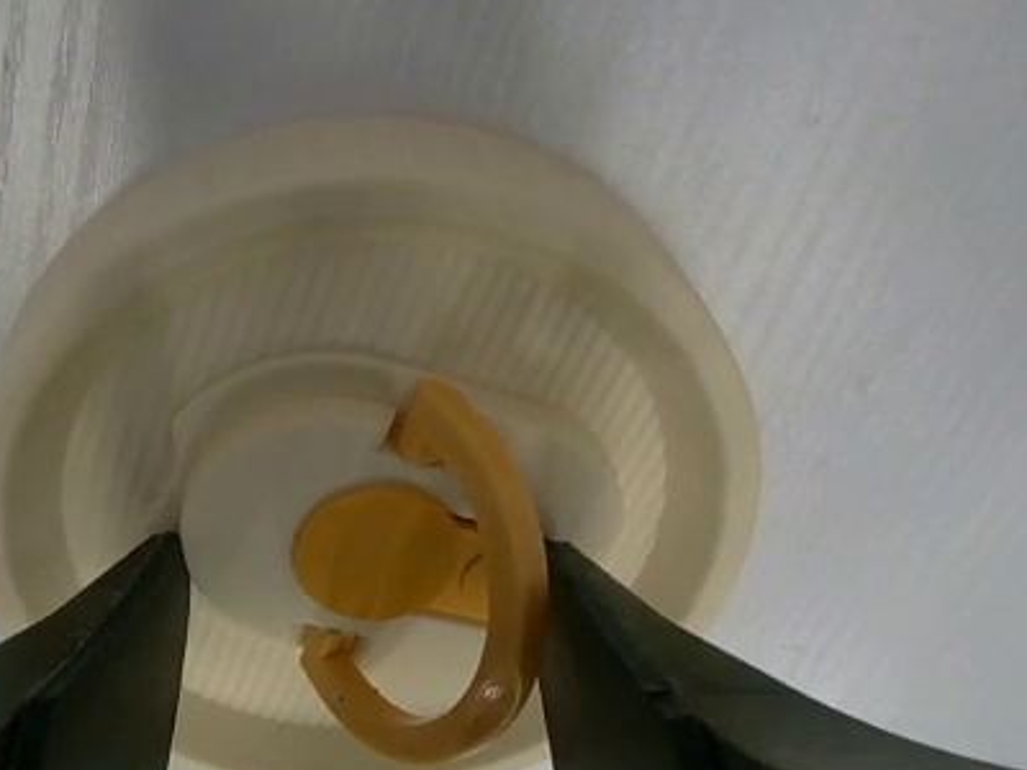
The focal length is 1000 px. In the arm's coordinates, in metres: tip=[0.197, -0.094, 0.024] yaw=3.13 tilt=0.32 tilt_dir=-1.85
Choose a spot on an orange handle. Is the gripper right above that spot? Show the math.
Orange handle: pixel (440, 429)
Spot straight below the gripper: (366, 570)
Error right in the image ≈ 0.009 m
Error up in the image ≈ 0.028 m
Image right, in the arm's axes = (cos(yaw), sin(yaw)) = (cos(3.13), sin(3.13)) = (-1.000, 0.012)
Image up, in the arm's axes = (-sin(yaw), cos(yaw)) = (-0.012, -1.000)
Move = error right * image right + error up * image up = 0.009 * (-1.000, 0.012) + 0.028 * (-0.012, -1.000) = (-0.009, -0.028) m
Goal = tip + move = (0.197, -0.094) + (-0.009, -0.028) = (0.188, -0.122) m
Distance to move = sqrt((-0.009)^2 + (-0.028)^2) = 0.029 m
Lined up (within 0.02 m)? 0.029 >= 0.02, so no
